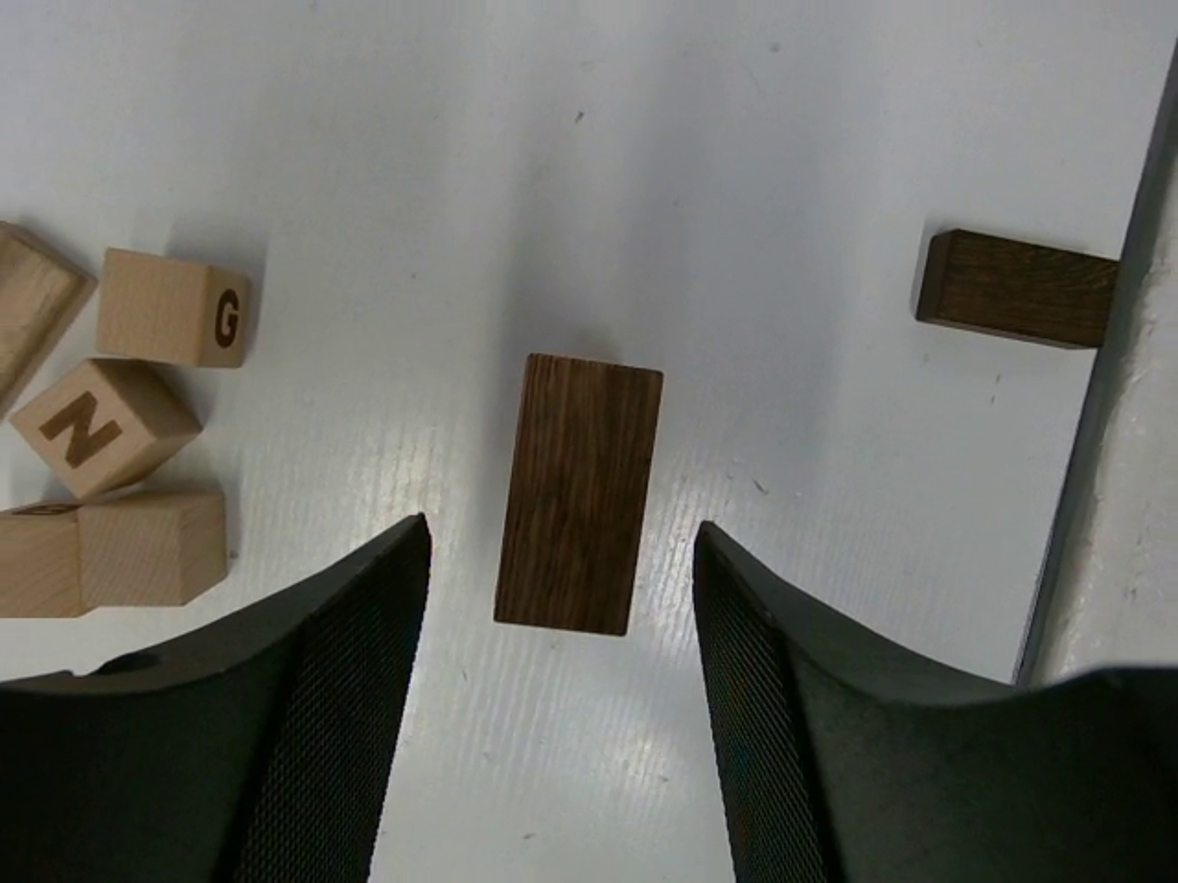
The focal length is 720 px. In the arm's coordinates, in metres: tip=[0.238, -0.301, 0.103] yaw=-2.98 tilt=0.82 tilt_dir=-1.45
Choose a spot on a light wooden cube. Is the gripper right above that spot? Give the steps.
Light wooden cube: at (107, 422)
Spot straight below the gripper: (558, 525)
Error right in the image ≈ -0.129 m
Error up in the image ≈ 0.020 m
Image right, in the arm's axes = (cos(yaw), sin(yaw)) = (cos(-2.98), sin(-2.98)) = (-0.987, -0.161)
Image up, in the arm's axes = (-sin(yaw), cos(yaw)) = (0.161, -0.987)
Move = error right × image right + error up × image up = -0.129 × (-0.987, -0.161) + 0.020 × (0.161, -0.987) = (0.131, 0.001) m
Goal = tip + move = (0.238, -0.301) + (0.131, 0.001) = (0.369, -0.300) m
Length of the move = √(0.131² + 0.001²) = 0.131 m
Lined up (within 0.02 m)? 0.131 ≥ 0.02, so no
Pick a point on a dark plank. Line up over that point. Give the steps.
Dark plank: at (586, 412)
Spot straight below the gripper: (558, 525)
Error right in the image ≈ 0.006 m
Error up in the image ≈ 0.024 m
Image right, in the arm's axes = (cos(yaw), sin(yaw)) = (cos(-2.98), sin(-2.98)) = (-0.987, -0.161)
Image up, in the arm's axes = (-sin(yaw), cos(yaw)) = (0.161, -0.987)
Move = error right × image right + error up × image up = 0.006 × (-0.987, -0.161) + 0.024 × (0.161, -0.987) = (-0.002, -0.025) m
Goal = tip + move = (0.238, -0.301) + (-0.002, -0.025) = (0.236, -0.326) m
Length of the move = √((-0.002)² + (-0.025)²) = 0.025 m
Lined up already (within 0.02 m)? 0.025 ≥ 0.02, so no
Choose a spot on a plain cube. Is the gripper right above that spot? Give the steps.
Plain cube: at (153, 547)
Spot straight below the gripper: (558, 525)
Error right in the image ≈ -0.118 m
Error up in the image ≈ -0.017 m
Image right, in the arm's axes = (cos(yaw), sin(yaw)) = (cos(-2.98), sin(-2.98)) = (-0.987, -0.161)
Image up, in the arm's axes = (-sin(yaw), cos(yaw)) = (0.161, -0.987)
Move = error right × image right + error up × image up = -0.118 × (-0.987, -0.161) + (-0.017) × (0.161, -0.987) = (0.114, 0.036) m
Goal = tip + move = (0.238, -0.301) + (0.114, 0.036) = (0.352, -0.265) m
Length of the move = √(0.114² + 0.036²) = 0.120 m
Lined up (within 0.02 m)? 0.120 ≥ 0.02, so no
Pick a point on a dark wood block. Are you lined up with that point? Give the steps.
Dark wood block: at (987, 284)
Spot straight below the gripper: (558, 525)
Error right in the image ≈ 0.140 m
Error up in the image ≈ 0.066 m
Image right, in the arm's axes = (cos(yaw), sin(yaw)) = (cos(-2.98), sin(-2.98)) = (-0.987, -0.161)
Image up, in the arm's axes = (-sin(yaw), cos(yaw)) = (0.161, -0.987)
Move = error right × image right + error up × image up = 0.140 × (-0.987, -0.161) + 0.066 × (0.161, -0.987) = (-0.128, -0.088) m
Goal = tip + move = (0.238, -0.301) + (-0.128, -0.088) = (0.110, -0.389) m
Length of the move = √((-0.128)² + (-0.088)²) = 0.155 m
Lined up (within 0.02 m)? 0.155 ≥ 0.02, so no
